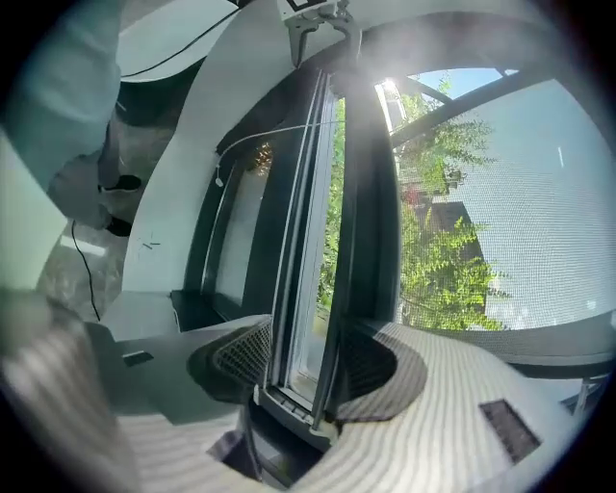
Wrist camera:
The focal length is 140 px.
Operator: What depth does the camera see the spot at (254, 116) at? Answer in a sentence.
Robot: Measured from the camera, the spot at (254, 116) is 47.0 centimetres away.
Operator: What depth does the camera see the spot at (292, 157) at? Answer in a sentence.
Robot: Measured from the camera, the spot at (292, 157) is 19.3 centimetres away.
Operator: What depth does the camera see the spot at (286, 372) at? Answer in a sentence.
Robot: Measured from the camera, the spot at (286, 372) is 13.6 centimetres away.
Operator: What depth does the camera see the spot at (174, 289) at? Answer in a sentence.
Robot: Measured from the camera, the spot at (174, 289) is 52.1 centimetres away.
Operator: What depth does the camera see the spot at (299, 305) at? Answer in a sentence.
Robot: Measured from the camera, the spot at (299, 305) is 15.4 centimetres away.
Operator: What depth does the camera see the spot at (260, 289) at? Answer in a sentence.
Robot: Measured from the camera, the spot at (260, 289) is 18.7 centimetres away.
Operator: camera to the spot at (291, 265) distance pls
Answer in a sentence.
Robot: Measured from the camera, the spot at (291, 265) is 15.7 centimetres away.
